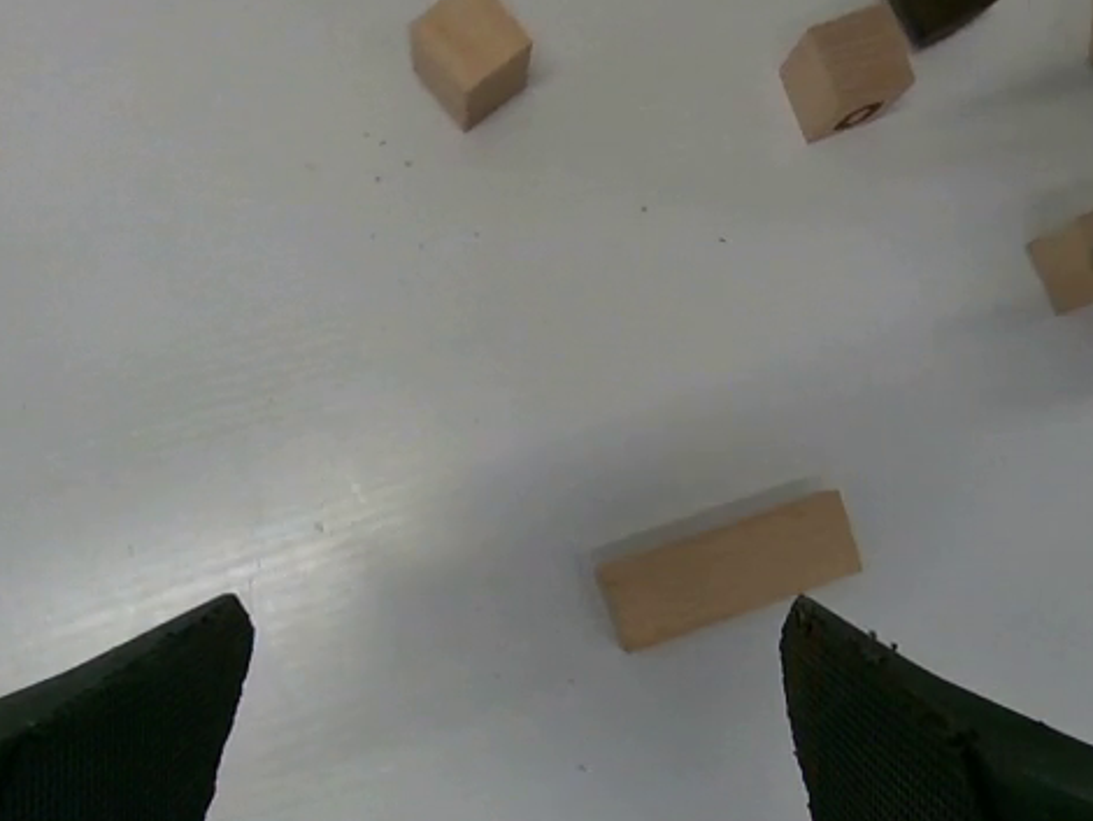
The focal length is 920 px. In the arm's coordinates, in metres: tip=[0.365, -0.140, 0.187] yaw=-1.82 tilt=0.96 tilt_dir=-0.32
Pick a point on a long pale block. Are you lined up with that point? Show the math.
Long pale block: pixel (710, 577)
Going straight down, the gripper lands at: (480, 593)
Error right in the image ~ 0.078 m
Error up in the image ~ 0.006 m
Image right, in the arm's axes = (cos(yaw), sin(yaw)) = (cos(-1.82), sin(-1.82)) = (-0.247, -0.969)
Image up, in the arm's axes = (-sin(yaw), cos(yaw)) = (0.969, -0.247)
Move = error right * image right + error up * image up = 0.078 * (-0.247, -0.969) + 0.006 * (0.969, -0.247) = (-0.013, -0.077) m
Goal = tip + move = (0.365, -0.140) + (-0.013, -0.077) = (0.352, -0.217) m
Length of the move = sqrt((-0.013)**2 + (-0.077)**2) = 0.078 m
Lined up (within 0.02 m)? 0.078 >= 0.02, so no
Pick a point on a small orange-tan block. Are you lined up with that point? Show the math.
Small orange-tan block: pixel (470, 47)
Going straight down, the gripper lands at: (480, 593)
Error right in the image ~ -0.007 m
Error up in the image ~ 0.178 m
Image right, in the arm's axes = (cos(yaw), sin(yaw)) = (cos(-1.82), sin(-1.82)) = (-0.247, -0.969)
Image up, in the arm's axes = (-sin(yaw), cos(yaw)) = (0.969, -0.247)
Move = error right * image right + error up * image up = -0.007 * (-0.247, -0.969) + 0.178 * (0.969, -0.247) = (0.174, -0.037) m
Goal = tip + move = (0.365, -0.140) + (0.174, -0.037) = (0.539, -0.177) m
Length of the move = sqrt(0.174**2 + (-0.037)**2) = 0.178 m
Lined up (within 0.02 m)? 0.178 >= 0.02, so no
